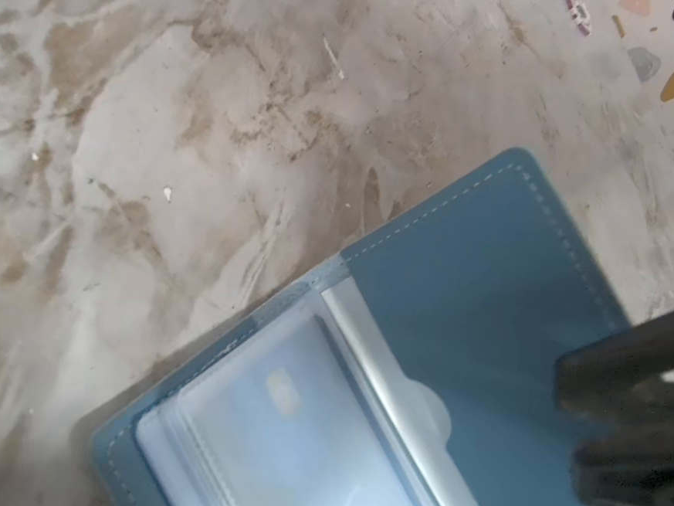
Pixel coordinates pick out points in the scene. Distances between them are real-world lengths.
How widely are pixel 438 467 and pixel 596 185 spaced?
28.9 centimetres

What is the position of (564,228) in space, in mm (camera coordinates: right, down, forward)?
(54, -5, 138)

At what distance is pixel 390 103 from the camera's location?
0.789ft

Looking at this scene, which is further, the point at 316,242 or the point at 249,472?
the point at 316,242

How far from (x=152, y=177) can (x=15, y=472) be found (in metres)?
0.077

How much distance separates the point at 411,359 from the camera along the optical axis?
162 mm

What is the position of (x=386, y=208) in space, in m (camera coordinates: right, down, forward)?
(0.018, -0.016, 0.214)

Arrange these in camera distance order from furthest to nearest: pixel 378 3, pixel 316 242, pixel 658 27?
pixel 658 27
pixel 378 3
pixel 316 242

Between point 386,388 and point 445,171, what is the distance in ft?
0.399

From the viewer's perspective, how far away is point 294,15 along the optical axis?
0.211 metres

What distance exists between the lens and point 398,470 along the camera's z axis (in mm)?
163

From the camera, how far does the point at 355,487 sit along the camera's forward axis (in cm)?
15.0

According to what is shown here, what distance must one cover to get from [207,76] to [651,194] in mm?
430

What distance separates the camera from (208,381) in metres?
0.130

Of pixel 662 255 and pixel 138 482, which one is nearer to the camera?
pixel 138 482

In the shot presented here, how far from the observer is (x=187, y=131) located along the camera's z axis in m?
0.154

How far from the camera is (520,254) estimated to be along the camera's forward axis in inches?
5.54

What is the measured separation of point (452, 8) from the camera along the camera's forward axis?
1.061 feet

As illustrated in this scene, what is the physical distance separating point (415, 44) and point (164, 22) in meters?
0.151

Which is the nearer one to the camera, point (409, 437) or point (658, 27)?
point (409, 437)

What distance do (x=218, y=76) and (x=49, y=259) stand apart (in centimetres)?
8.5

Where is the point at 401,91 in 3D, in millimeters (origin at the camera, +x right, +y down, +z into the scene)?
(27, -69, 251)

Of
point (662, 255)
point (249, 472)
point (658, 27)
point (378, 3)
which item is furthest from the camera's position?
point (658, 27)
